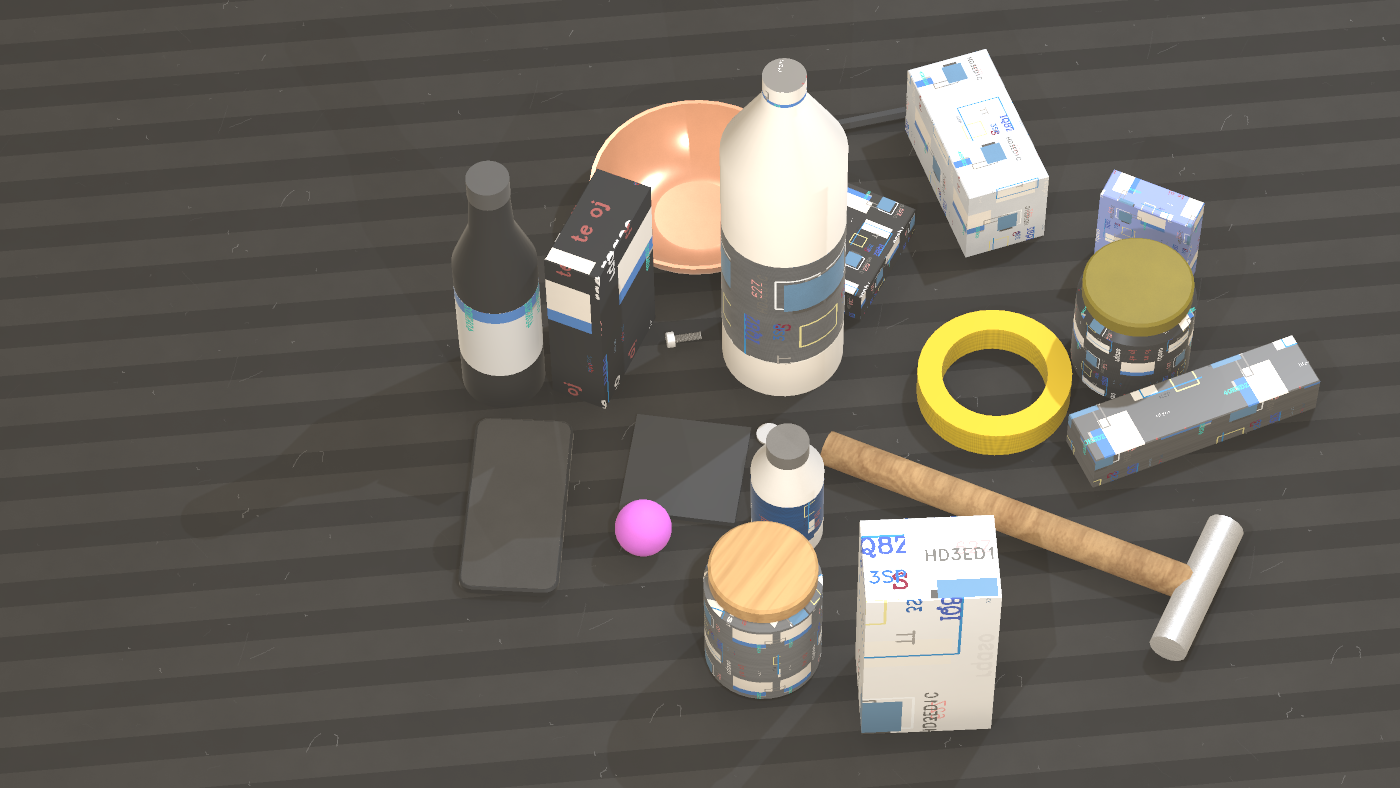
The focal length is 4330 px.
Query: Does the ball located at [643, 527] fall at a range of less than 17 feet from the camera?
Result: yes
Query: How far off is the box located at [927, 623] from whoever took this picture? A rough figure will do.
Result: approx. 9 feet
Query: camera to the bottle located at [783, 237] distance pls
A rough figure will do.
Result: approx. 10 feet
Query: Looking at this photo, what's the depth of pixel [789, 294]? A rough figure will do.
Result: approx. 10 feet
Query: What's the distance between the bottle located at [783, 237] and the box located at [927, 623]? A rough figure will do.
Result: approx. 1 foot
